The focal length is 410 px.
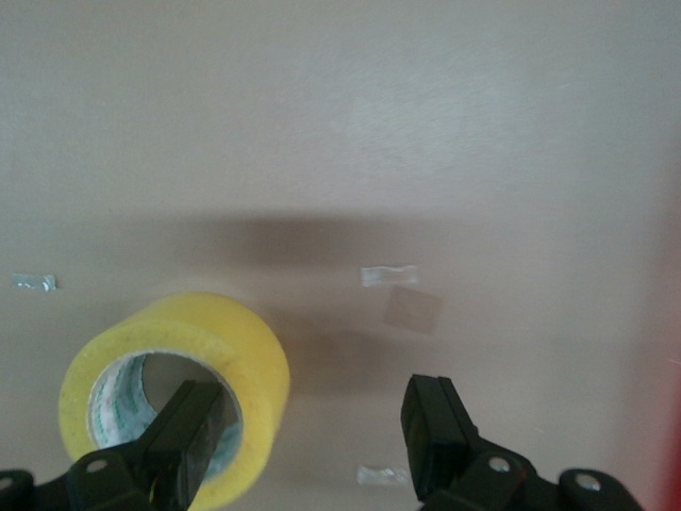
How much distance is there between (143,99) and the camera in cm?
22.1

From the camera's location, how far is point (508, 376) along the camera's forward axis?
9.60 inches

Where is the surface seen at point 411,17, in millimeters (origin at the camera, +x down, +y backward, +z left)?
(-122, -208, -35)

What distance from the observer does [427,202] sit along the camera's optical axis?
226mm

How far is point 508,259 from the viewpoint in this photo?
0.230 metres

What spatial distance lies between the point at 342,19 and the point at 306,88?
38mm

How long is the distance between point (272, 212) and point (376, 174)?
0.200 feet

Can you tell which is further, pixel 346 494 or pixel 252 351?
pixel 346 494

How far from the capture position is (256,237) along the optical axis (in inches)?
9.20

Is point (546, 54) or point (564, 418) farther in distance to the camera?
point (564, 418)

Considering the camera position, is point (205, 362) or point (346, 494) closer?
point (205, 362)

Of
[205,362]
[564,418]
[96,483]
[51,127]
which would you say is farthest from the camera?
[564,418]

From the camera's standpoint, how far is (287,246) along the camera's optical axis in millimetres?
234

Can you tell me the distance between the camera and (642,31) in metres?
0.206

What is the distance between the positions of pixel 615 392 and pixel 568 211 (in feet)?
0.375

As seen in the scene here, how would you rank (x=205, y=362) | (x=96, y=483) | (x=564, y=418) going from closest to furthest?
(x=96, y=483) < (x=205, y=362) < (x=564, y=418)

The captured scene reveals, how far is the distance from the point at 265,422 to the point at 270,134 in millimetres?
149

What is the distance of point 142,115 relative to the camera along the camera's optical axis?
0.730 feet

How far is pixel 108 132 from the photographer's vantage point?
8.86 inches

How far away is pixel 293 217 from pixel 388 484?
0.180m

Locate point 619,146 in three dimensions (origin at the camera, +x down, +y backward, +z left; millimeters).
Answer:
(-59, -216, -147)

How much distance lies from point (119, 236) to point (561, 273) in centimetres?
25.3

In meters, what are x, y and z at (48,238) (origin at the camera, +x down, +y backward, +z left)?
(-0.011, -0.238, 0.172)
